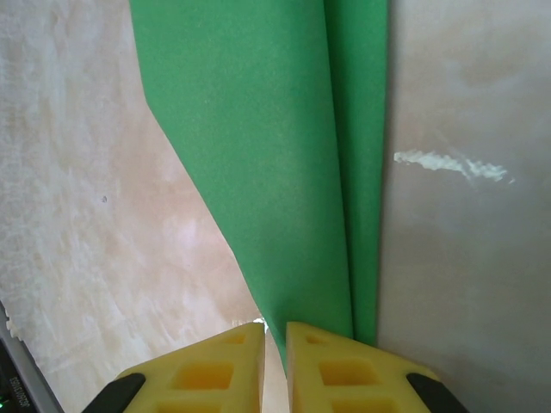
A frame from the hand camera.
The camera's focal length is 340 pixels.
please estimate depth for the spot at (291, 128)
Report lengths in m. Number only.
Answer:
0.082
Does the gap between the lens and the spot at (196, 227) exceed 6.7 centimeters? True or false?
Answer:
true
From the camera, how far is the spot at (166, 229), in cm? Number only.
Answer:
13.2
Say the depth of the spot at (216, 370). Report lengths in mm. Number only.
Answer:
71
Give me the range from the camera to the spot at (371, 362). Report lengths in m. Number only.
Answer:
0.068
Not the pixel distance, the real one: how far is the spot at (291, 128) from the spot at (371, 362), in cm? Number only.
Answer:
5.5
